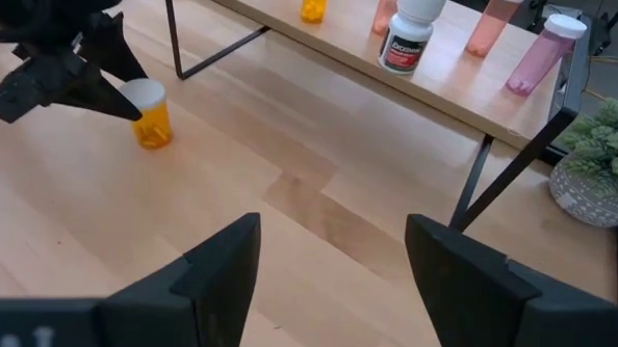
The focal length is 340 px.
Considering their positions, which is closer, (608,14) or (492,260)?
(492,260)

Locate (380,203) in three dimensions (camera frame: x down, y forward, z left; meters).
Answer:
(0.033, 0.382, -0.080)

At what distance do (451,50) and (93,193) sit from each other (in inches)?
15.00

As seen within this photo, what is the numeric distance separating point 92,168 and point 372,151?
0.321m

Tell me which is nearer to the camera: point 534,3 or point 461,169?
point 461,169

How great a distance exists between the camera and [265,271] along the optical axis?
31.3 centimetres

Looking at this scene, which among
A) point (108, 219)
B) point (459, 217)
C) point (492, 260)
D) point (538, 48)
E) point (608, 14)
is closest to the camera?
point (492, 260)

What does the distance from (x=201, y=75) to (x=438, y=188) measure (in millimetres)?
350

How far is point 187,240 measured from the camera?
32.0 cm

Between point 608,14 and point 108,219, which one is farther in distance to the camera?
point 608,14

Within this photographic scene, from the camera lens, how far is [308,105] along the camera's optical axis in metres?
0.466

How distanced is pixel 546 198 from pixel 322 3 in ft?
1.156

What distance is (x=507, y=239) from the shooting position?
0.365 meters

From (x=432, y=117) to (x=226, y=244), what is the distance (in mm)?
466

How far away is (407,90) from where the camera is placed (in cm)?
28.9

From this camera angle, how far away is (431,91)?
11.01 inches

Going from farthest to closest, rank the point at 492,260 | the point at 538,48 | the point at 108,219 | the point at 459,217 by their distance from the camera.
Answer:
1. the point at 459,217
2. the point at 108,219
3. the point at 538,48
4. the point at 492,260

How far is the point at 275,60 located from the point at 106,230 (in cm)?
33.6

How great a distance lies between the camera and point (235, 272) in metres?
0.078

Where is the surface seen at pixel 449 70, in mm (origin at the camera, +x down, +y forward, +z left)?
(-94, 305, -127)

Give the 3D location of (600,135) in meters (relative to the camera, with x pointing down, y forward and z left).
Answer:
(-0.040, 0.353, -0.305)

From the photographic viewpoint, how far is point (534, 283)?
6.4 centimetres

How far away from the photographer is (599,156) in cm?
35.7
